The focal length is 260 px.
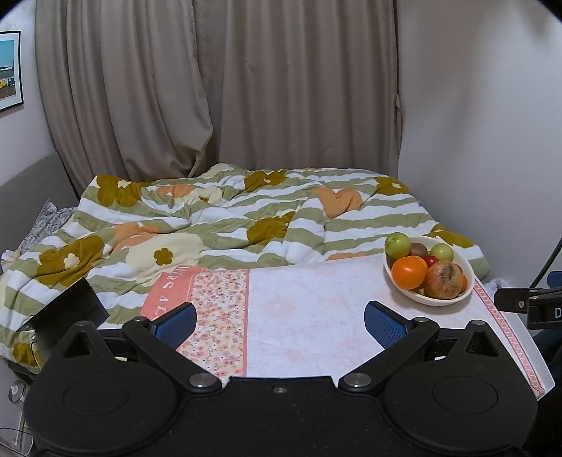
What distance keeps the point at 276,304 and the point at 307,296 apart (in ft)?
0.184

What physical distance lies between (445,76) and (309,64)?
718 mm

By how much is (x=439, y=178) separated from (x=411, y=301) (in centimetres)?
93.7

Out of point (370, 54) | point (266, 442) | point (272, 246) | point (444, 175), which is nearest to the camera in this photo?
point (266, 442)

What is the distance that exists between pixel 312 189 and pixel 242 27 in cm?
96.2

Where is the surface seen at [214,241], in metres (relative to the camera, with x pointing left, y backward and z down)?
(0.226, -0.883, -0.012)

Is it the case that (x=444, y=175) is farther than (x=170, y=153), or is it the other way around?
(x=170, y=153)

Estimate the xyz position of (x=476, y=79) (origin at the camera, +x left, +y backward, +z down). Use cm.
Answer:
(-76.1, -64.4, -64.4)

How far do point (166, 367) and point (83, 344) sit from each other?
0.045 meters

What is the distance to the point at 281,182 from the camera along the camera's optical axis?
126.9 centimetres

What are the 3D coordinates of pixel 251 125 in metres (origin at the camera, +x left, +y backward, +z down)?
(0.164, -1.397, -0.688)

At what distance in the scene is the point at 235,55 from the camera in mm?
1093

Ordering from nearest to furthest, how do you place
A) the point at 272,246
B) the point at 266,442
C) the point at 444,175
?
the point at 266,442 < the point at 272,246 < the point at 444,175

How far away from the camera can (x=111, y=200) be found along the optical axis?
0.988 meters

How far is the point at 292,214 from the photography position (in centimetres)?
100.9

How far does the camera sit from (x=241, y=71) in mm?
1175

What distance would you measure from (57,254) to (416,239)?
3.872ft

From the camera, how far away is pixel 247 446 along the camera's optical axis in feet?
0.132

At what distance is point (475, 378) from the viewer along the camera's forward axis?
0.051 meters

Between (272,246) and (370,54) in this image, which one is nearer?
(272,246)

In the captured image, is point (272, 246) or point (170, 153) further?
point (170, 153)

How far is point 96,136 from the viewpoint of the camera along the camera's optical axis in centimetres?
117.0

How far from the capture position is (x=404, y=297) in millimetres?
431
